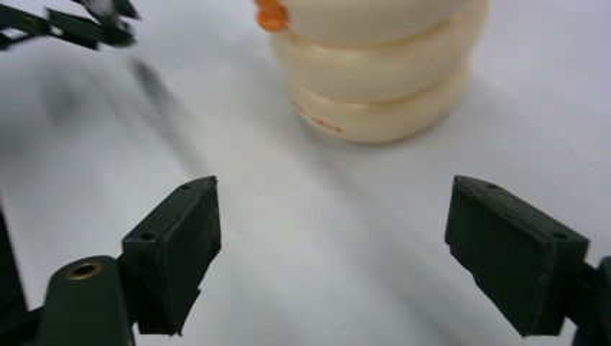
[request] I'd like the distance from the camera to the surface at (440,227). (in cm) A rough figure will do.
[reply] I'd estimate 15 cm.
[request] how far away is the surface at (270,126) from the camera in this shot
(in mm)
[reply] It's roughly 199 mm from the lens.
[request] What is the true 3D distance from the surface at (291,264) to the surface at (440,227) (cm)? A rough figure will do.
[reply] The distance is about 7 cm.
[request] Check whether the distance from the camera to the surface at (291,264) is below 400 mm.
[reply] Yes
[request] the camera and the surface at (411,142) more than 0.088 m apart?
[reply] Yes
